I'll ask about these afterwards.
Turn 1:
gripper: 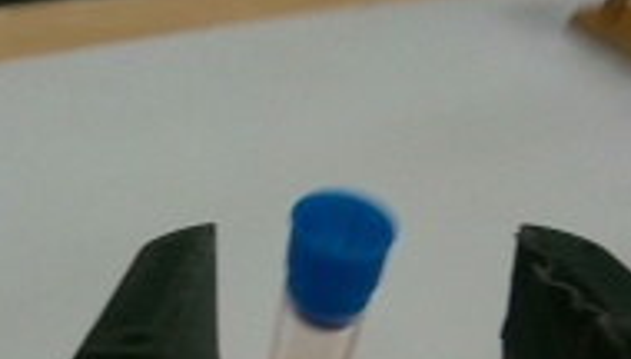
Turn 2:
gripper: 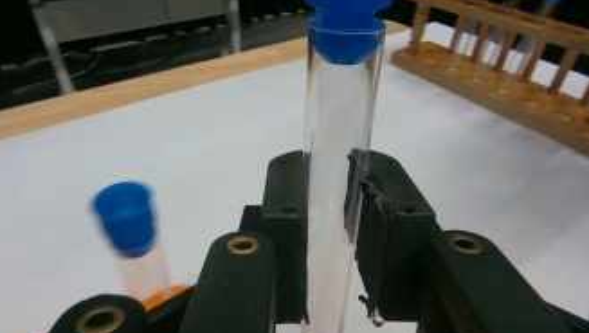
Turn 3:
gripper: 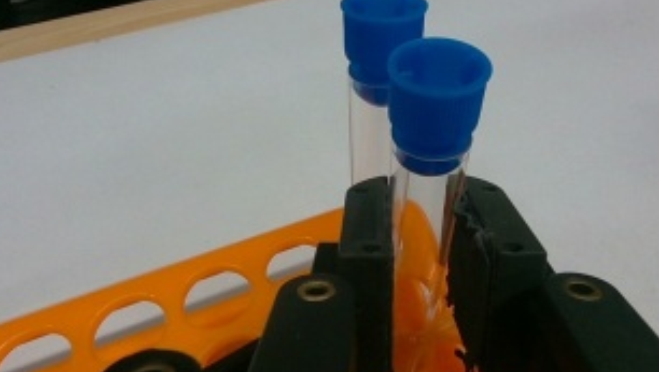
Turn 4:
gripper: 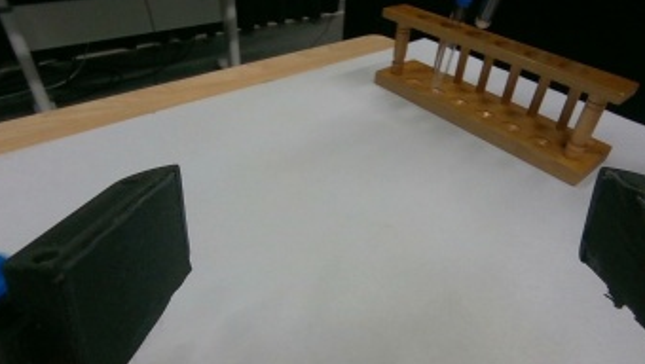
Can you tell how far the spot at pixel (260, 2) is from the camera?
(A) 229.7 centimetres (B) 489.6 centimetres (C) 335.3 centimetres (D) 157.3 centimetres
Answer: A
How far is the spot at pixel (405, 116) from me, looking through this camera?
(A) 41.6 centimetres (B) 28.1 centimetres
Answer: A
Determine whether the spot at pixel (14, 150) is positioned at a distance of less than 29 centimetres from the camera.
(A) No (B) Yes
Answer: A
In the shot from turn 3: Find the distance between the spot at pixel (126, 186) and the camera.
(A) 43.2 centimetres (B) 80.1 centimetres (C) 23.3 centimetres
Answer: C
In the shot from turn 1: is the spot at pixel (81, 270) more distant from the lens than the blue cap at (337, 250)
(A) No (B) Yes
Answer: B
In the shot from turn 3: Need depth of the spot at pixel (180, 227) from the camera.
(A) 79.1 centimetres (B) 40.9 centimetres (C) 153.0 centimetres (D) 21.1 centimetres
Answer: D
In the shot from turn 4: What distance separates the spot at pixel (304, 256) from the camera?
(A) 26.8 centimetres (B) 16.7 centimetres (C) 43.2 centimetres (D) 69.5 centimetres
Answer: A
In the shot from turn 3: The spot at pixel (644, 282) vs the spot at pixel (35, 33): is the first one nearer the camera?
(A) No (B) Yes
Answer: B
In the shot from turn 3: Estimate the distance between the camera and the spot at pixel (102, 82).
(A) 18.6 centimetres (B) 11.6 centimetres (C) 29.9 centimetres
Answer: C
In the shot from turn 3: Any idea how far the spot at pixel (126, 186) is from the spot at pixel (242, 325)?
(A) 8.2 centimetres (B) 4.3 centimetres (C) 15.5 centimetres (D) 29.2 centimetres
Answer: C
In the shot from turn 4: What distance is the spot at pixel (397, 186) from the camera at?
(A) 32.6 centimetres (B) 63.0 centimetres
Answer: A
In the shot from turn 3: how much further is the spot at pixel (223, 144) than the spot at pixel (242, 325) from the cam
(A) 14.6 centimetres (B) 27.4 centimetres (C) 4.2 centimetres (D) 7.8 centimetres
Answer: A
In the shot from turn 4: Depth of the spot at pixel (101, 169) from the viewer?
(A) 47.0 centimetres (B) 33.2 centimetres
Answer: B
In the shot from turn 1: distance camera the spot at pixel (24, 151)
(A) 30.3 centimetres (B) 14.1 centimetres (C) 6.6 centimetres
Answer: A
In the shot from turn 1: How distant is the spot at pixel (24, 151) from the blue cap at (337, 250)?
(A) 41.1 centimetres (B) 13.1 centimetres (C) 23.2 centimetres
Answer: C
